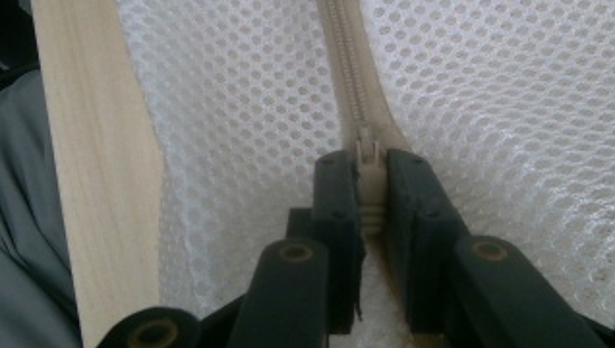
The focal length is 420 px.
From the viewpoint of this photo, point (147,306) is 132 mm away.
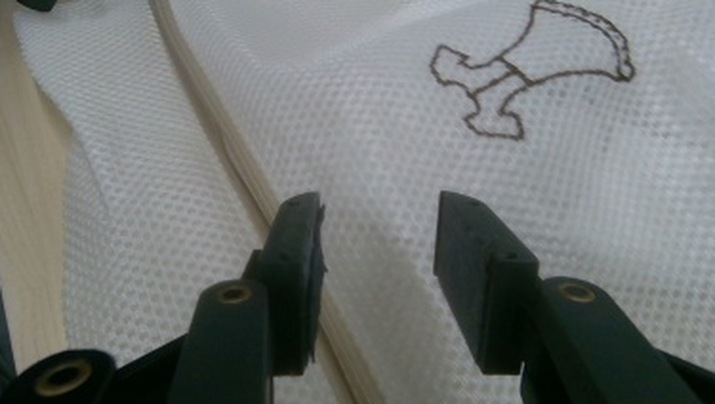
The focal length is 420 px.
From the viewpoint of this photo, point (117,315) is 144 mm away.
